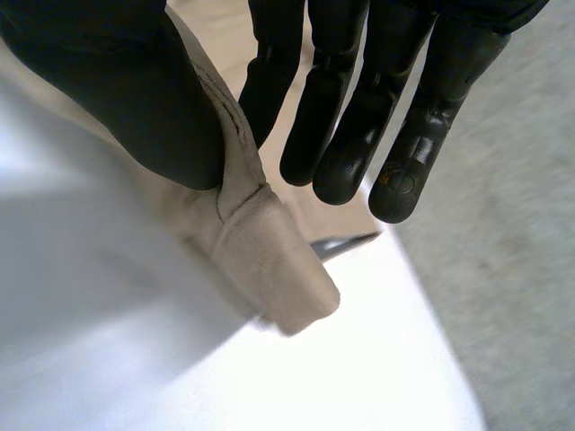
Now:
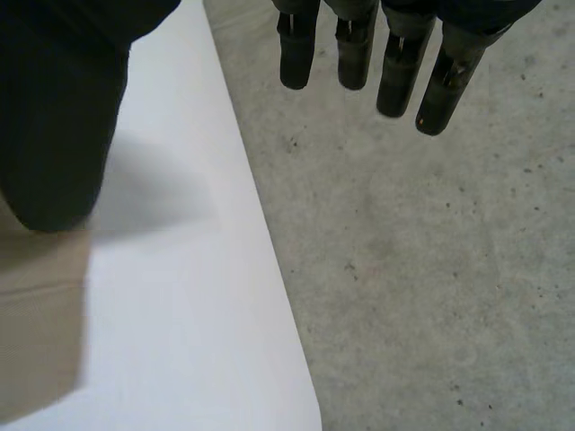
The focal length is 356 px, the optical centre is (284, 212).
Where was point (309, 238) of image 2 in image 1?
[439, 243]
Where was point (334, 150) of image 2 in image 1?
[450, 160]
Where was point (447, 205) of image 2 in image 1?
out of view
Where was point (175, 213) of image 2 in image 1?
[338, 243]
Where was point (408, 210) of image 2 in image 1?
[537, 204]
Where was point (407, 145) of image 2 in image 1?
[524, 143]
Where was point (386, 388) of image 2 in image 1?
[546, 380]
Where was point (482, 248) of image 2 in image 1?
out of view
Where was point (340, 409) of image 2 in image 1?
[498, 403]
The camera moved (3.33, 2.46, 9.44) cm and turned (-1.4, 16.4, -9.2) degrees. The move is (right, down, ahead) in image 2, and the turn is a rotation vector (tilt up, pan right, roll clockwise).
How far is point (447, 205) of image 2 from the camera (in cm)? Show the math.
Same point in image 1: out of view, so can't triangulate
Depth ≈ 49.2 cm
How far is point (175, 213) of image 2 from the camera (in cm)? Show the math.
Same point in image 1: (338, 243)
Lens distortion: small
Corrected for the turn = (338, 243) rotated by (1.4, -16.4, 9.2) degrees = (231, 234)
Parallax in x = 231 - 175 = 56 px
Pixels from centre = 231 - 284 = -53 px
Depth = (focal length · move right - pixels from centre · move ahead) / parallax = (356 · 3.33 - (-53) · 9.44) / 56 = (1185.48 - (-500.32)) / 56 = 1685.8 / 56 = 30.1 cm
